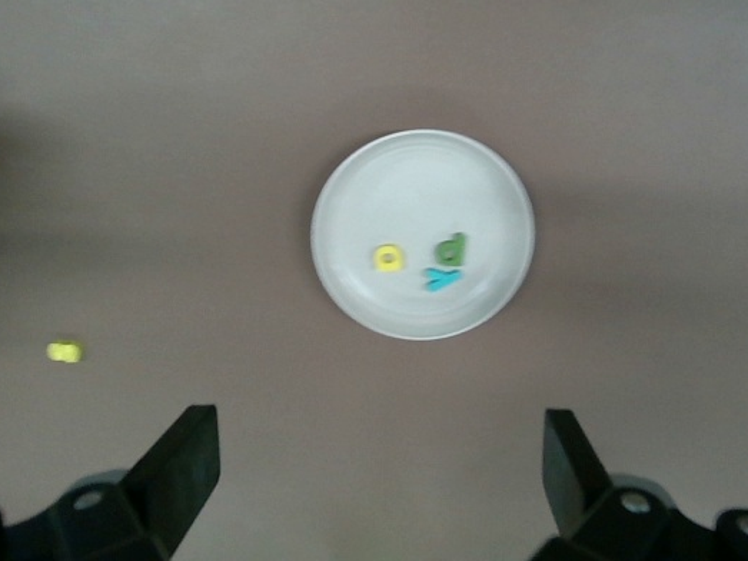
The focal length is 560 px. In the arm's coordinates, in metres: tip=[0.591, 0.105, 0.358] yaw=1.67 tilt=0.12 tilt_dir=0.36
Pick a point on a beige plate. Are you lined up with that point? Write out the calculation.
Beige plate: at (419, 182)
Going straight down, the gripper lands at: (395, 196)
Gap right in the picture ≈ 0.022 m
Gap up in the picture ≈ 0.013 m
Picture right, in the arm's axes = (cos(yaw), sin(yaw)) = (cos(1.67), sin(1.67)) = (-0.099, 0.995)
Picture up, in the arm's axes = (-sin(yaw), cos(yaw)) = (-0.995, -0.099)
Move = gap right · picture right + gap up · picture up = 0.022 · (-0.099, 0.995) + 0.013 · (-0.995, -0.099) = (-0.015, 0.021) m
Goal = tip + move = (0.591, 0.105) + (-0.015, 0.021) = (0.576, 0.126) m
Distance to move = √((-0.015)² + 0.021²) = 0.026 m
Lined up (within 0.02 m)? 0.026 ≥ 0.02, so no
